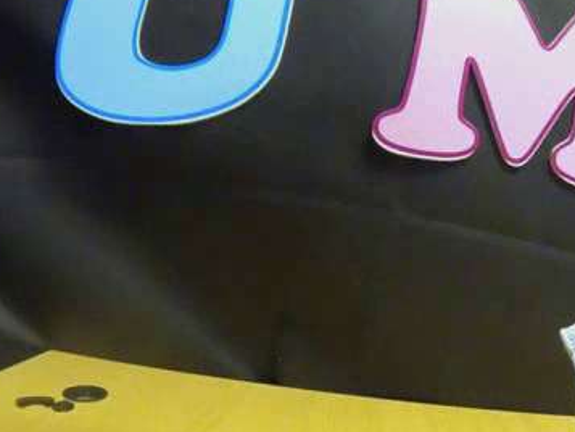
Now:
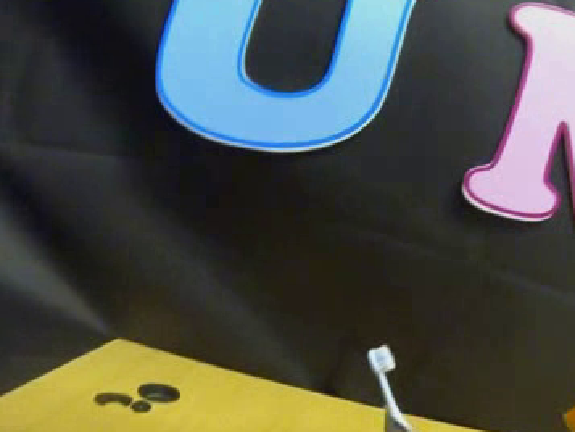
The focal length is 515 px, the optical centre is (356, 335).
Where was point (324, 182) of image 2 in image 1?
[231, 150]
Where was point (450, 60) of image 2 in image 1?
[344, 13]
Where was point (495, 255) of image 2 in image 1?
[419, 202]
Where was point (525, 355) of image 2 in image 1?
[475, 312]
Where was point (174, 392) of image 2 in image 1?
[102, 392]
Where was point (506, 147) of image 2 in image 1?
[413, 88]
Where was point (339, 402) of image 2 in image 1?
[283, 390]
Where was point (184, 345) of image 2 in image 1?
[117, 350]
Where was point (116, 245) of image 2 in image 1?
[34, 246]
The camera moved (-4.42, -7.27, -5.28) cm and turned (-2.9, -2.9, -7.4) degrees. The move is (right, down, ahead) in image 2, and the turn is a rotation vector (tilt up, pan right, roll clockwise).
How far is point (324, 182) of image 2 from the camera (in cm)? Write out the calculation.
In image 1: (231, 150)
Lens distortion: too large to triangulate
Depth ≈ 57.5 cm
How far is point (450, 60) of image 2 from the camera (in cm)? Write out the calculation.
In image 1: (344, 13)
Lens distortion: too large to triangulate
Depth ≈ 50.3 cm
